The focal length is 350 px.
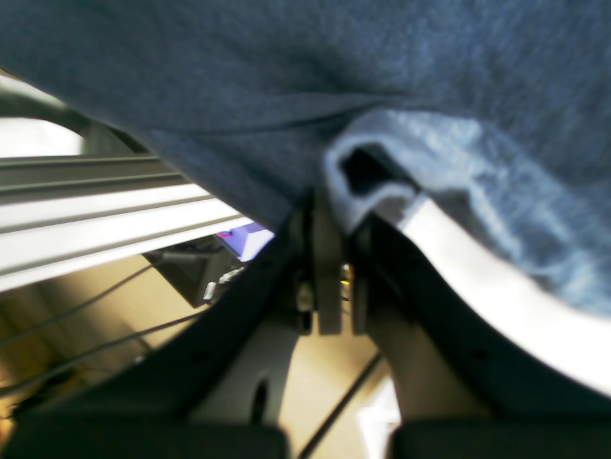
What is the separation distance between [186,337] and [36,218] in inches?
8.75

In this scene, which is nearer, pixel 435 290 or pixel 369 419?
pixel 435 290

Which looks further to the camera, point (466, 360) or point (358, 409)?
point (358, 409)

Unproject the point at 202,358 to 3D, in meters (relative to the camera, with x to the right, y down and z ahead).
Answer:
(-0.017, 0.021, 0.060)

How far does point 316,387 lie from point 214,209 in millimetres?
1090

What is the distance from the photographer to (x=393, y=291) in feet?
0.25

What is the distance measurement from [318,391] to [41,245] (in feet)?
3.84

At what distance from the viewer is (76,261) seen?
261mm

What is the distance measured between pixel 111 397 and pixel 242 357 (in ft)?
0.06

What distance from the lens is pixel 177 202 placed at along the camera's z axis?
303 mm

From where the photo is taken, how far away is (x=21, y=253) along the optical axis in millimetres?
235

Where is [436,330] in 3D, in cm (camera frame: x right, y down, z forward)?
(2.4, 1.8, 6.1)

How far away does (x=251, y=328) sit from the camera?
0.07m

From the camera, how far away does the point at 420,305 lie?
2.67 inches

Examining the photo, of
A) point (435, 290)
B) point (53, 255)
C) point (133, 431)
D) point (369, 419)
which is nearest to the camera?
point (133, 431)

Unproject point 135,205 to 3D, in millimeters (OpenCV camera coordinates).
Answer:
(-126, -18, 277)

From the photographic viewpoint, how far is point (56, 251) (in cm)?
24.9

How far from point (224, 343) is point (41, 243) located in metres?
0.23

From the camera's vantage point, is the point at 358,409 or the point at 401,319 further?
the point at 358,409

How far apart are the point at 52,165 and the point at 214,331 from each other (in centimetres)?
25.7

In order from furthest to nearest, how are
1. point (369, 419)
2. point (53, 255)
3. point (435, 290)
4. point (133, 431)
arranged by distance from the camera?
point (369, 419), point (53, 255), point (435, 290), point (133, 431)

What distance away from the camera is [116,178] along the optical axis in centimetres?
27.6

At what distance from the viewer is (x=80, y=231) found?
0.25 metres
